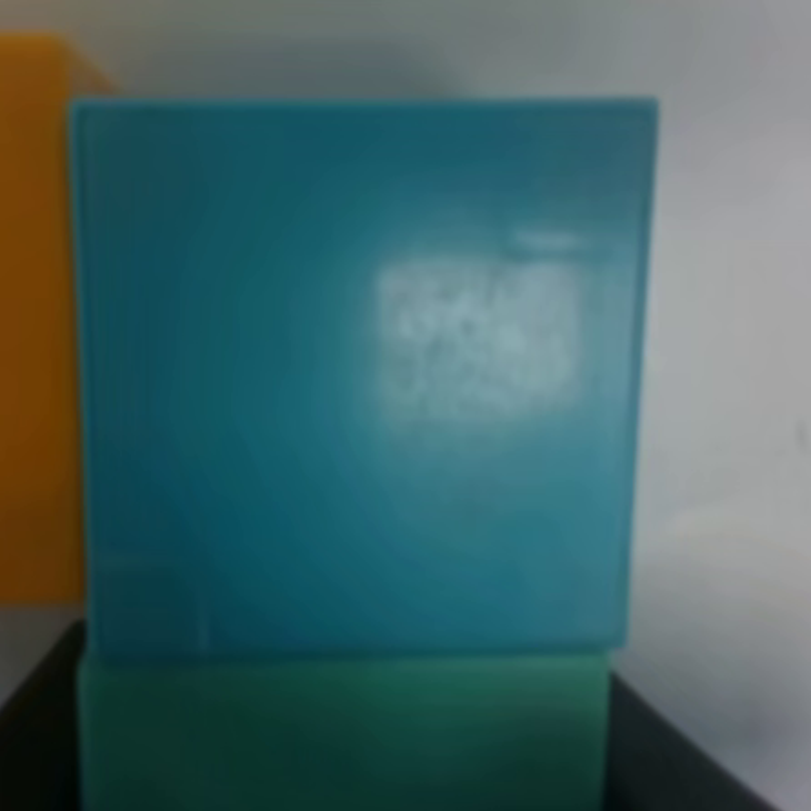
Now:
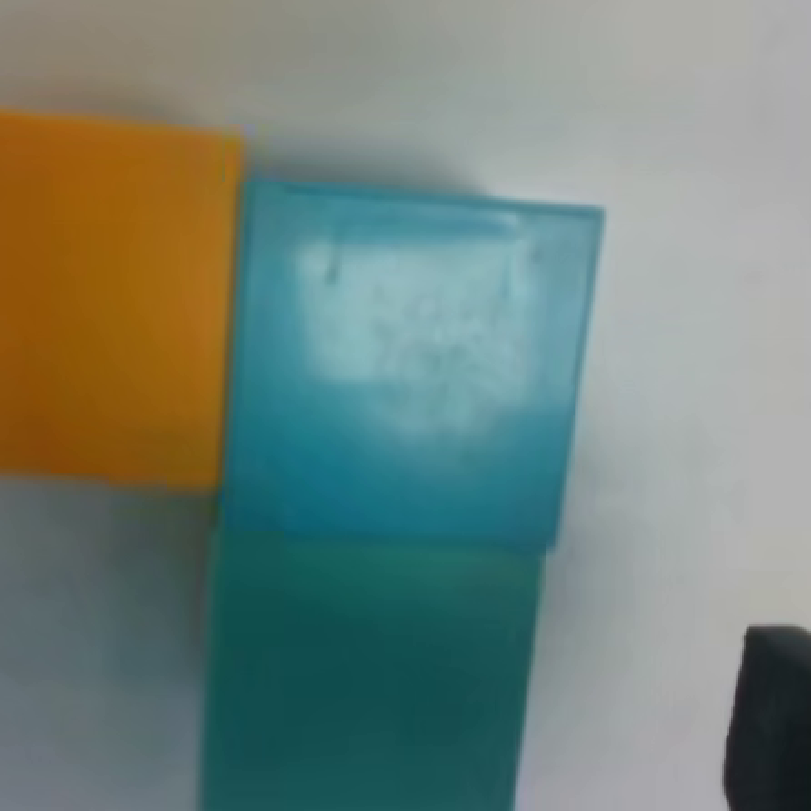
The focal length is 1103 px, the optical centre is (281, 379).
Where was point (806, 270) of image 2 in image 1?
out of view
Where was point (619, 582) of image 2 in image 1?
[706, 614]
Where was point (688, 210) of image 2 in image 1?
[763, 124]
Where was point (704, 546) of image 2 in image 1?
out of view
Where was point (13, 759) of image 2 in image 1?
out of view
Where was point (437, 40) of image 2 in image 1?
out of view
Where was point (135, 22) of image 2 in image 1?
out of view
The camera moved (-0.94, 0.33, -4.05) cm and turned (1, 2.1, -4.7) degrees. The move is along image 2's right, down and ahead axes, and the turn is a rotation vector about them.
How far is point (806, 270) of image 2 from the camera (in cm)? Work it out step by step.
In image 1: out of view, so can't triangulate
Depth by eye ≈ 18.0 cm
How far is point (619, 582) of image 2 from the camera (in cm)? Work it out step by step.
In image 1: (706, 614)
Lens distortion: small
Corrected for the turn = (706, 614) rotated by (-1, -2.1, 4.7) degrees = (641, 663)
Parallax in y = 663 - 582 = 81 px
Pixels from centre = 663 - 379 = 284 px
Depth = (focal length × move down - pixels from centre × move ahead) / parallax = (1103 × 0.33 - 284 × (-4.05)) / 81 = (363.99 - (-1150.2)) / 81 = 1514.19 / 81 = 18.7 cm
